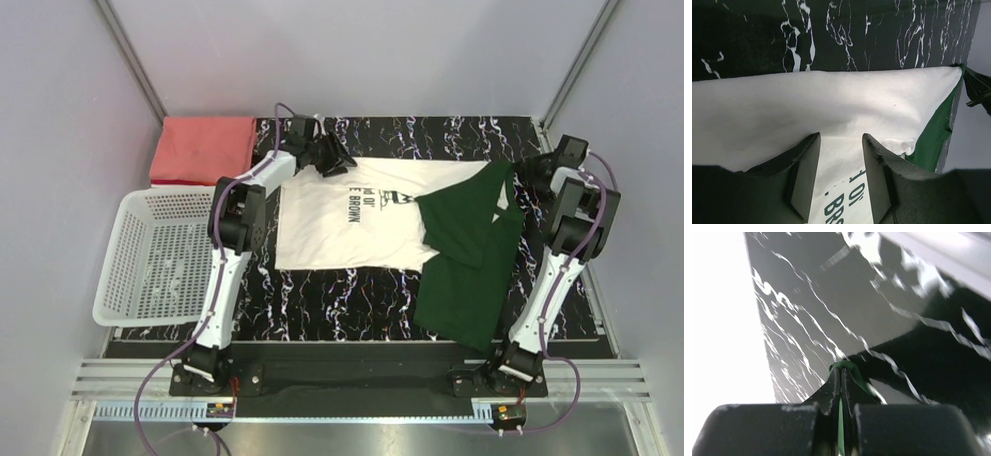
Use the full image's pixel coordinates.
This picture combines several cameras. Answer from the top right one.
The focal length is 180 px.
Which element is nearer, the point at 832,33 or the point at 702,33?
the point at 702,33

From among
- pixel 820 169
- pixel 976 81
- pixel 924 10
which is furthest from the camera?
pixel 976 81

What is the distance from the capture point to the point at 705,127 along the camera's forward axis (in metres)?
0.095

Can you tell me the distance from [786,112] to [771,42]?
1.77 inches

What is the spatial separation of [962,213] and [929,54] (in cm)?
31.2

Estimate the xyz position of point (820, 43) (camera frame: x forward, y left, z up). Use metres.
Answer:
(0.136, 0.016, 0.053)

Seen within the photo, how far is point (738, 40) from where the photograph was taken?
0.097 meters

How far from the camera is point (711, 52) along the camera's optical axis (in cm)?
8.9

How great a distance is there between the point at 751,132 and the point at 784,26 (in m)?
0.069

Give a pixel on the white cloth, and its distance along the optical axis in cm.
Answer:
[808, 102], 13.4 cm

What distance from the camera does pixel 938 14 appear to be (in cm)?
28.7

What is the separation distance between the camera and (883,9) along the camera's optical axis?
180mm

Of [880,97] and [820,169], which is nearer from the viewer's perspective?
[820,169]

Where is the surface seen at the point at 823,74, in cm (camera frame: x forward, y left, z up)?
(14.0, 1.4, 3.0)

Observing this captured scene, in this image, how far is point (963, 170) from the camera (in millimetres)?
34

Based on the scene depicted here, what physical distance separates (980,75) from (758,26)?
544 mm

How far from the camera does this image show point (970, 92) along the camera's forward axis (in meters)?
0.460

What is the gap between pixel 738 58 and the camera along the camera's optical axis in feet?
0.323
